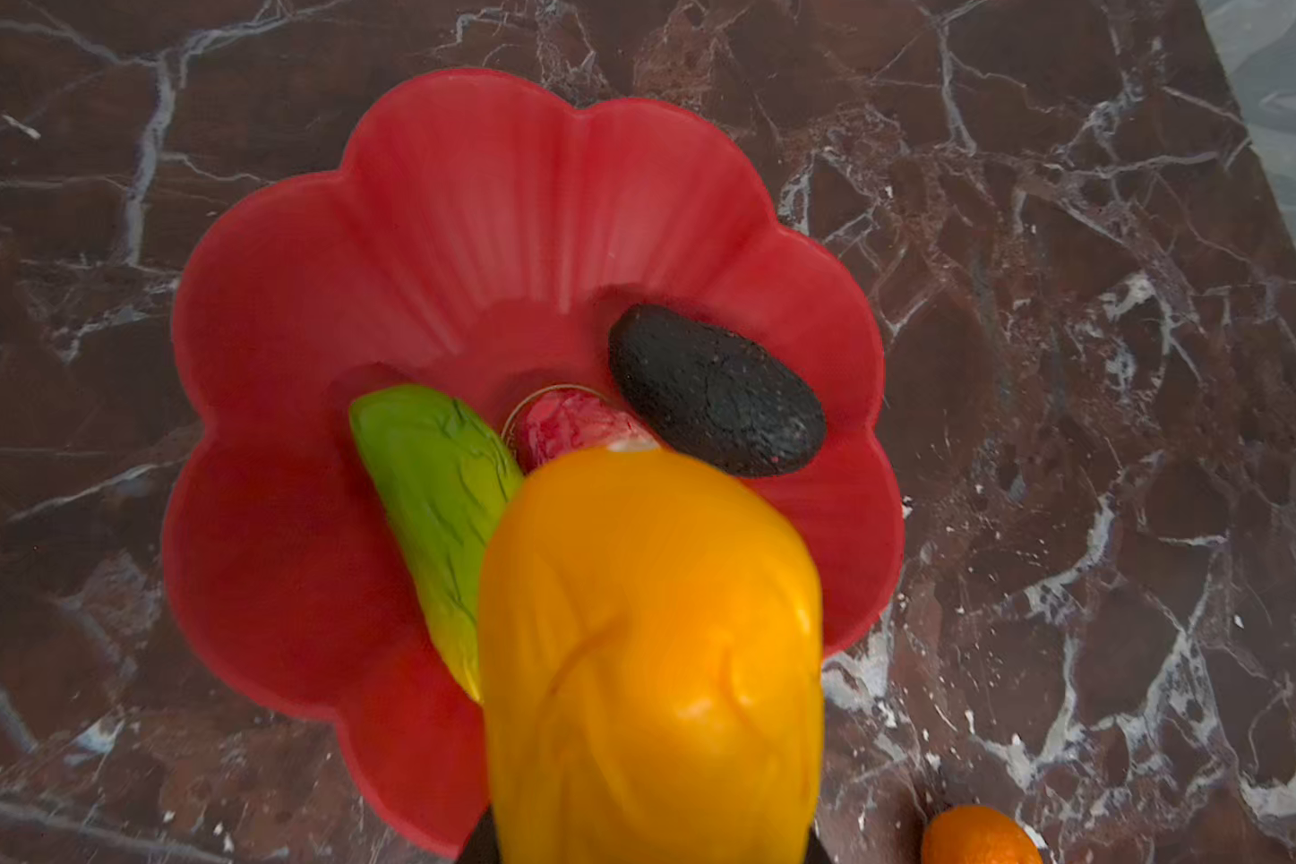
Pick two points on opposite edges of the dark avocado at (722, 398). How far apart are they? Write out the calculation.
Actual size ≈ 8.9 cm
Opposite edges: (609, 348), (821, 443)
Apparent size = √((821 - 609)² + (443 - 348)²) = 232 px
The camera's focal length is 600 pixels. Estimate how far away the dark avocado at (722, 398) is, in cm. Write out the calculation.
Distance = focal length × actual size / apparent size = 600 × 8.9 / 232 = 23.0 cm
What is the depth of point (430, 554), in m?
0.193
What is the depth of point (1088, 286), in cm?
36.8
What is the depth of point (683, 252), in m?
0.261
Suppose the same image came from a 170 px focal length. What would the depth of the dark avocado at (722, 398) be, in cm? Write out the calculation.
Distance = focal length × actual size / apparent size = 170 × 8.9 / 232 = 6.5 cm
